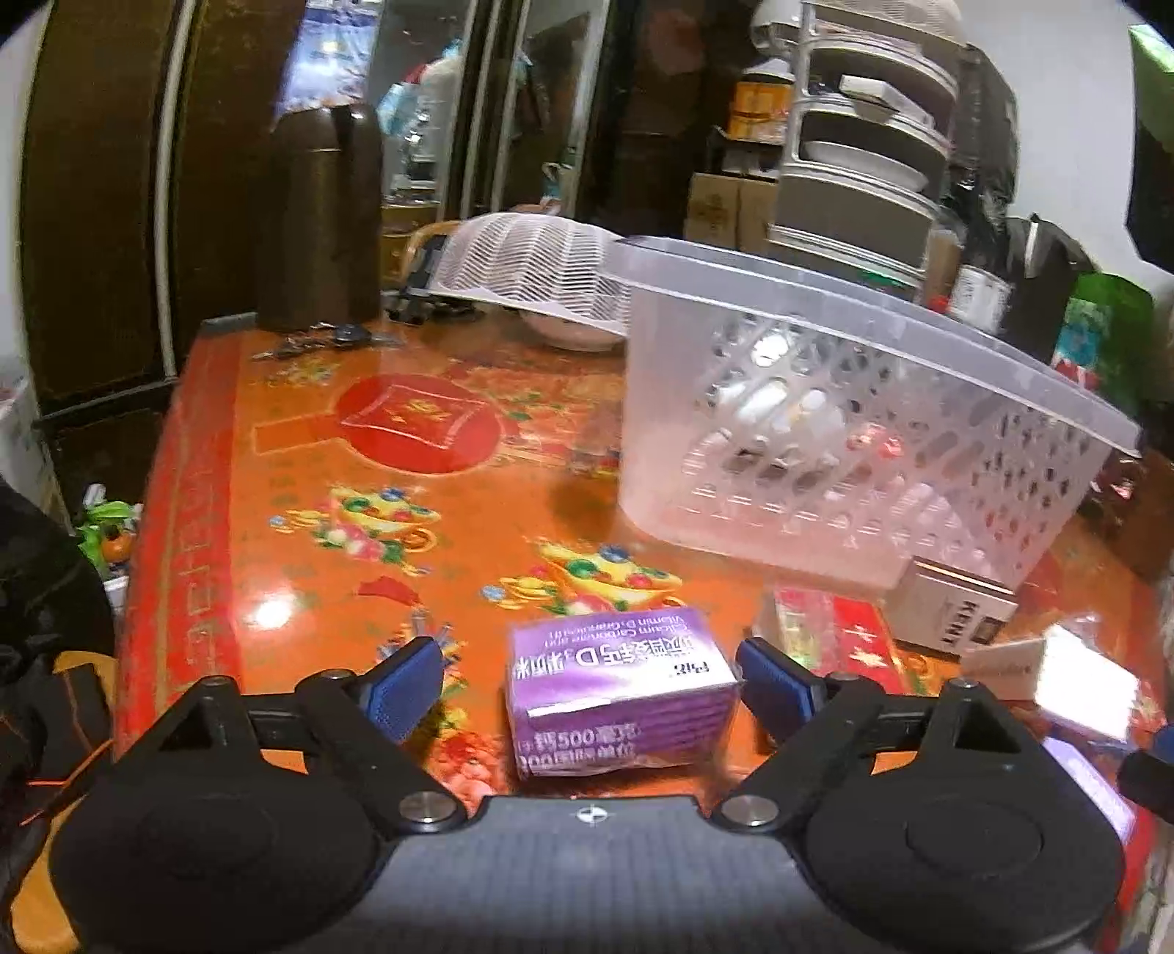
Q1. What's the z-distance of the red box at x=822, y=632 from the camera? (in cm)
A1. Estimated at 17.3 centimetres.

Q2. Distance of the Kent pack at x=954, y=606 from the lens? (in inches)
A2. Close to 7.6 inches.

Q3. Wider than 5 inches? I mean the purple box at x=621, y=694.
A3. no

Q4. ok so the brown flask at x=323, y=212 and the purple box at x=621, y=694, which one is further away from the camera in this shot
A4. The brown flask is deeper.

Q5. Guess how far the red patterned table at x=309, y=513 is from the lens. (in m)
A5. Maybe 0.237 metres.

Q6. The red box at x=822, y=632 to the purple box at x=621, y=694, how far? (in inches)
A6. Best guess: 3.5 inches.

